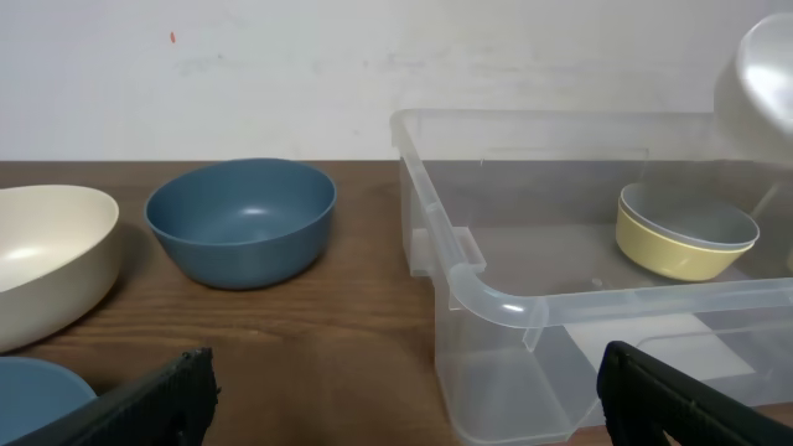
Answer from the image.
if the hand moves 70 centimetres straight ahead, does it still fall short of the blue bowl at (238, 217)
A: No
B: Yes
A: No
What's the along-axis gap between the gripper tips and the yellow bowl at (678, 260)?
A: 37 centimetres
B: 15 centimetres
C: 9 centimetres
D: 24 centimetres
D: 24 centimetres
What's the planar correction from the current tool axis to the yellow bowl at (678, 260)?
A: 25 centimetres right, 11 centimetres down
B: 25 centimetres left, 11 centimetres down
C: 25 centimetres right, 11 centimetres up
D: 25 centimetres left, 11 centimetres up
A: 25 centimetres right, 11 centimetres down
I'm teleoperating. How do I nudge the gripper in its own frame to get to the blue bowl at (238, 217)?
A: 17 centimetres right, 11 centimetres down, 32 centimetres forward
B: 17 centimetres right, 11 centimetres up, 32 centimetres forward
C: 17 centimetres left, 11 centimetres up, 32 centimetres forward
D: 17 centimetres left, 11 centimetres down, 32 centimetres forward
D: 17 centimetres left, 11 centimetres down, 32 centimetres forward
